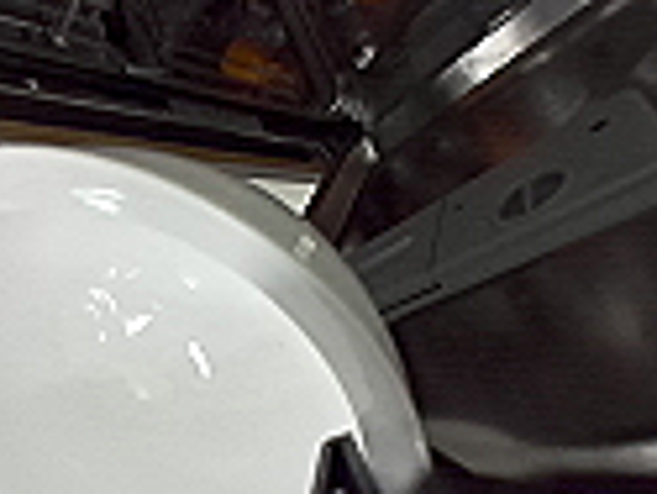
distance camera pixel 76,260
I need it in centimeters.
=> Roughly 14 cm.
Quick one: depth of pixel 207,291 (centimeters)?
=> Roughly 15 cm.
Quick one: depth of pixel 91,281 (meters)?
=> Roughly 0.15 m.
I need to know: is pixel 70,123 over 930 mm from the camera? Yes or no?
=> No.
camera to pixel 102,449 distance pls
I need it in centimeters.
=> Roughly 17 cm.
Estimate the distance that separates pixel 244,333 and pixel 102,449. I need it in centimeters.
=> Roughly 8 cm.
